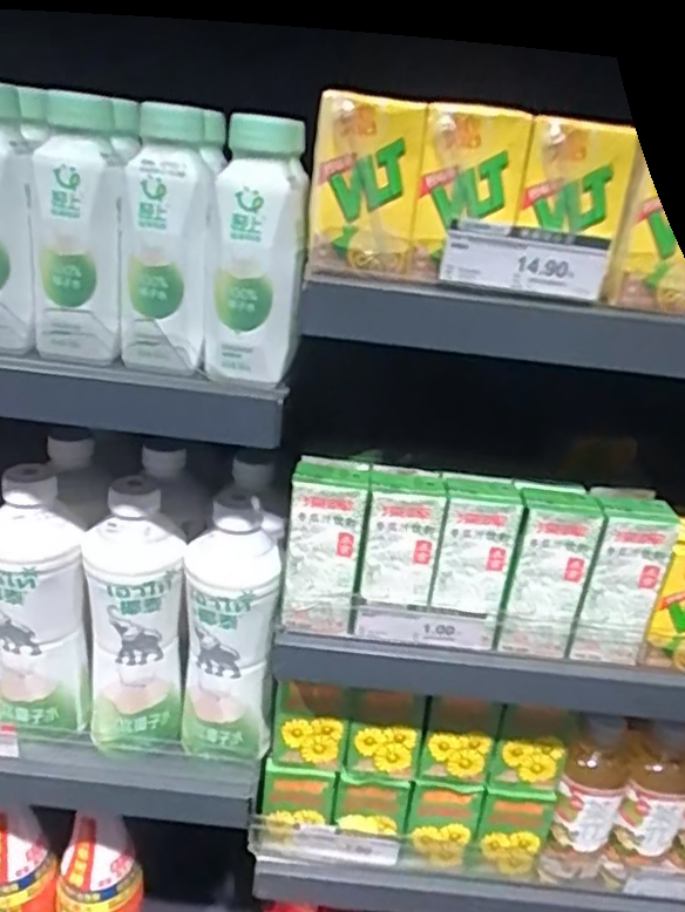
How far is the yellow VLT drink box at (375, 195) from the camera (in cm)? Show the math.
Opposite edges: (373, 95), (353, 273)
Actual span ≈ 12.0 cm
Span in pixels = √((373 - 353)² + (273 - 95)²) = 179 px
Focal length ≈ 720 px
Distance = focal length · actual span / span in pixels = 720 · 12.0 / 179 = 48.3 cm
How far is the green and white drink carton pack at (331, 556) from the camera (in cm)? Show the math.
Opposite edges: (334, 459), (313, 633)
Actual span ≈ 13.8 cm
Span in pixels = √((334 - 313)² + (633 - 459)²) = 175 px
Distance = focal length · actual span / span in pixels = 720 · 13.8 / 175 = 56.8 cm
